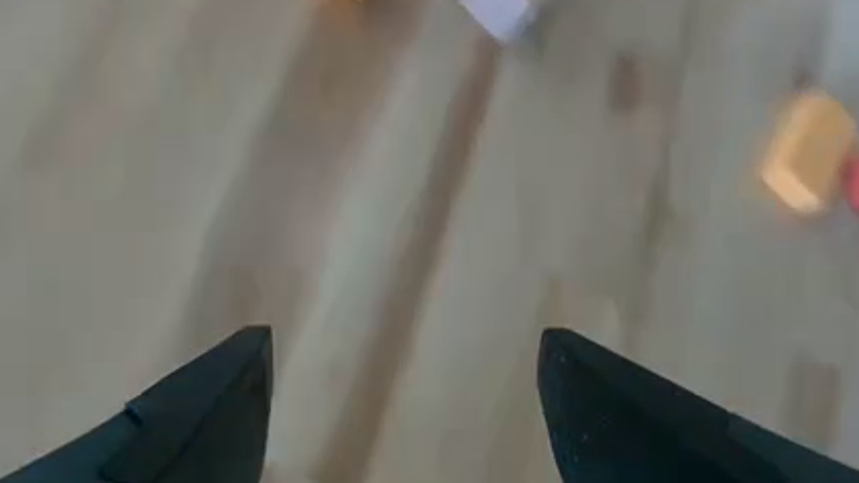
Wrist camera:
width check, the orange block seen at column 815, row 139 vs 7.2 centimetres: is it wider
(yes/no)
no
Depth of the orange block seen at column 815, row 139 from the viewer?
333 millimetres
